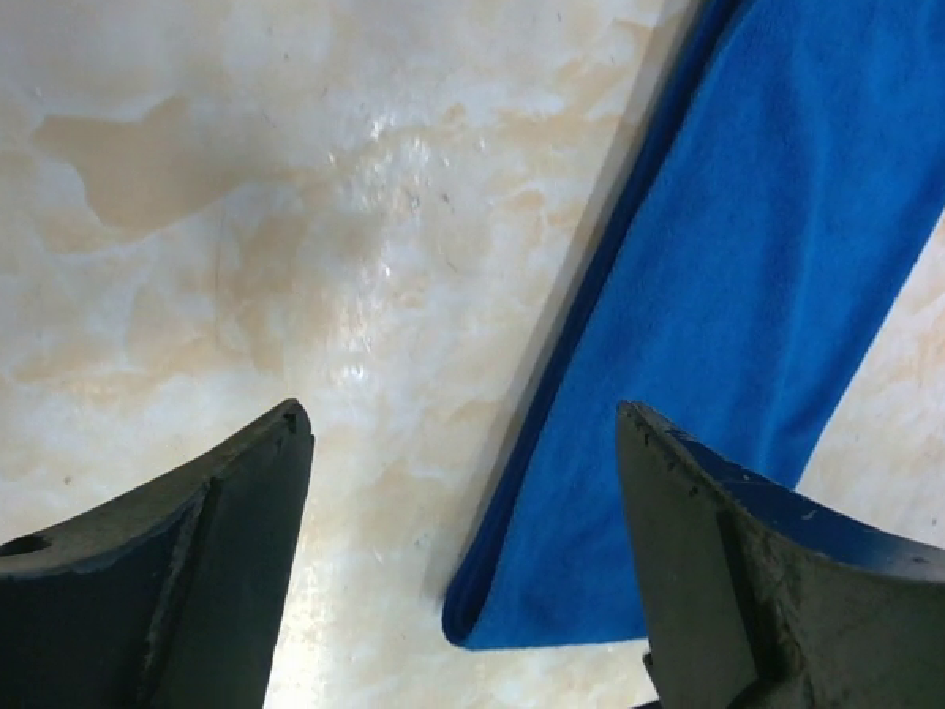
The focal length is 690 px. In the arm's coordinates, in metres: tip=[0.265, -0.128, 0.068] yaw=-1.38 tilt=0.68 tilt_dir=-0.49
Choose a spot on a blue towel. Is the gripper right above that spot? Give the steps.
Blue towel: at (847, 70)
Where the gripper would land: (370, 333)
Gap right in the image ≈ 0.180 m
Gap up in the image ≈ 0.072 m
Image right, in the arm's axes = (cos(yaw), sin(yaw)) = (cos(-1.38), sin(-1.38)) = (0.190, -0.982)
Image up, in the arm's axes = (-sin(yaw), cos(yaw)) = (0.982, 0.190)
Move = gap right × image right + gap up × image up = 0.180 × (0.190, -0.982) + 0.072 × (0.982, 0.190) = (0.105, -0.163) m
New position = tip + move = (0.265, -0.128) + (0.105, -0.163) = (0.370, -0.291) m
Distance to move = √(0.105² + (-0.163)²) = 0.194 m
Lined up (within 0.02 m)? 0.194 ≥ 0.02, so no
